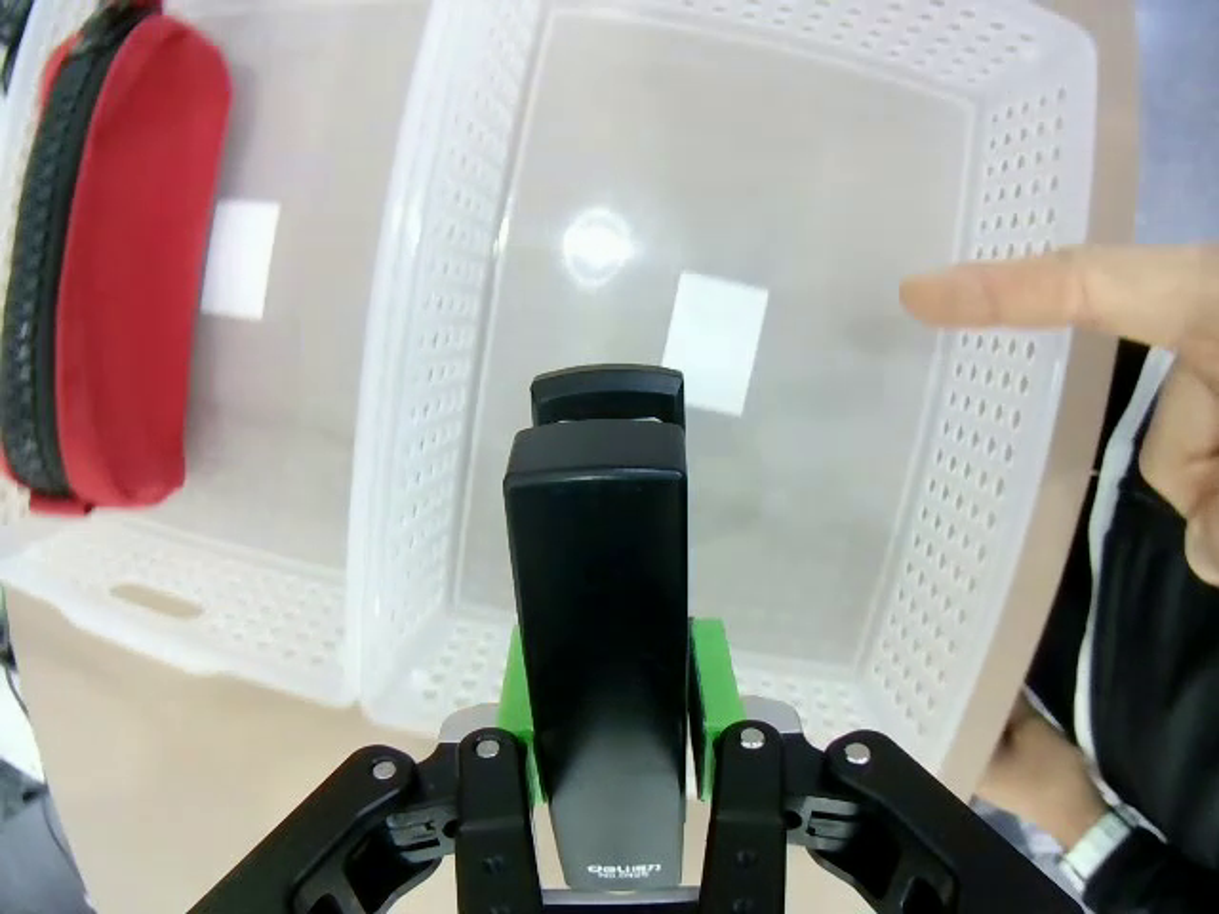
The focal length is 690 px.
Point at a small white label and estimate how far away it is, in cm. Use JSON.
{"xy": [717, 313], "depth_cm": 26.3}
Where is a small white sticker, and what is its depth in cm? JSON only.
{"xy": [242, 227], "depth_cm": 26.3}
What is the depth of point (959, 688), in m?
0.212
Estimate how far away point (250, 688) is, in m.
0.314
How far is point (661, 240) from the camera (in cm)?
25.8
